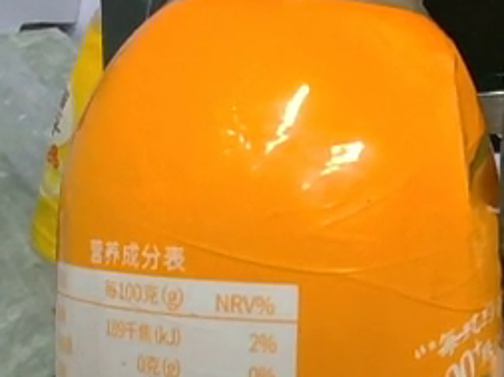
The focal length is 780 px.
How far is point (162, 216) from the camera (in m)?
0.084
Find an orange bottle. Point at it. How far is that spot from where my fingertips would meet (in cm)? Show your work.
Where the fingertips would meet: pixel (291, 375), depth: about 14.9 cm
Orange bottle: pixel (277, 372), depth: about 8.2 cm
Ahead = object depth - fingertip depth = 8.2 - 14.9 = -6.7 cm
Right of the fingertips: about 0.1 cm
Down from the fingertips: about -0.8 cm
Straight-line distance = sqrt(ahead^2 + right^2 + down^2) = sqrt((-6.7)^2 + 0.1^2 + (-0.8)^2) = 6.7 cm
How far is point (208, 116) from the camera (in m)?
0.085
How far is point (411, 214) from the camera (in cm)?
8.5
